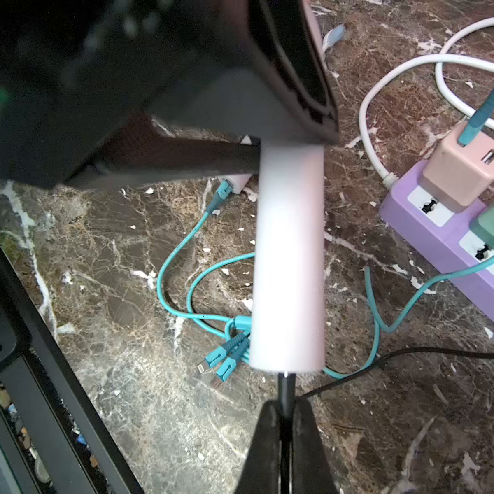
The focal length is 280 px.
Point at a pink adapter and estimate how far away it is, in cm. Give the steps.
Pixel: (463, 167)
Edge pixels: (437, 146), (487, 186)
Size in pixels = √((487 − 437)² + (186 − 146)²) = 64 px
True size ≈ 3.9 cm
Depth = focal length × true size / size in pixels = 280 × 3.9 / 64 = 17.1 cm
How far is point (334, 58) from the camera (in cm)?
30.7
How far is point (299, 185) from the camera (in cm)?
8.9
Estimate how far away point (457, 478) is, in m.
0.187
